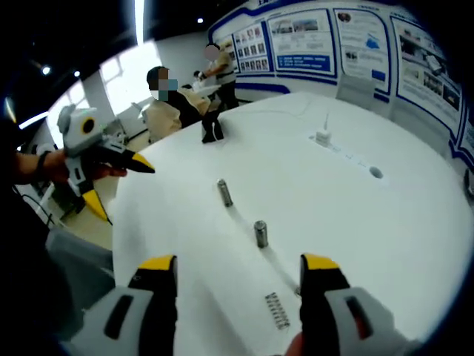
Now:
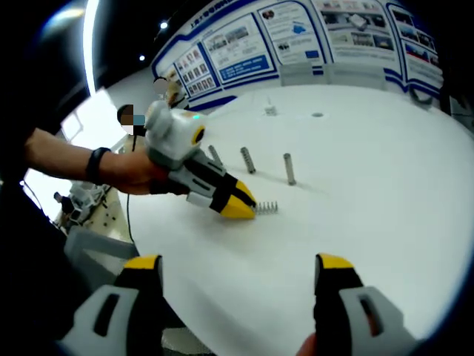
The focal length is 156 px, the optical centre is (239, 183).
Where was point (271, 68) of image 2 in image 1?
[332, 72]
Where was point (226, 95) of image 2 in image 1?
[277, 83]
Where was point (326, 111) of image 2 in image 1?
[387, 171]
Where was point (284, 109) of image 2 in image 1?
[340, 141]
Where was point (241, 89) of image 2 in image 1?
[294, 83]
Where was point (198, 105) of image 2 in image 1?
[245, 83]
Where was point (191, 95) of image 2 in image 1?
[241, 71]
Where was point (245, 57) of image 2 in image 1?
[308, 51]
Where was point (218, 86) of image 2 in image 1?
[271, 71]
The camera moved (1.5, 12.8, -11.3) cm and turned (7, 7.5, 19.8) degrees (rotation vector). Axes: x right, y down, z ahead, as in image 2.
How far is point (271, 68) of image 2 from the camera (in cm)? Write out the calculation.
Same point in image 1: (332, 72)
Lens distortion: too large to triangulate
Estimated depth ≈ 178.1 cm
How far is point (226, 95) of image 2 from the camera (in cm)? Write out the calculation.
Same point in image 1: (277, 83)
Lens distortion: too large to triangulate
Estimated depth ≈ 265.5 cm
